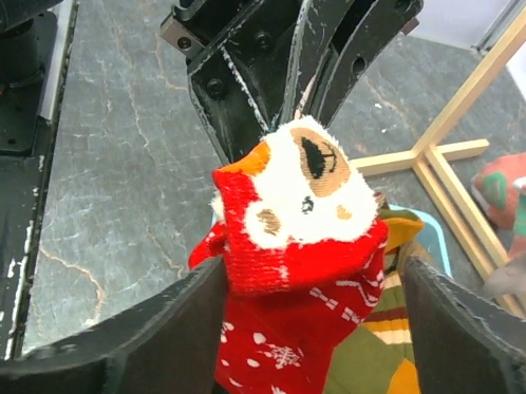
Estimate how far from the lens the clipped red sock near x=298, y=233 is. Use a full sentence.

The estimated depth of the clipped red sock near x=298, y=233 from the camera is 140 millimeters.

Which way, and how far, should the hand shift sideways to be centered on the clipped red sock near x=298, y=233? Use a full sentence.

The lateral offset of the clipped red sock near x=298, y=233 from the gripper fingertips is 5 millimeters to the left.

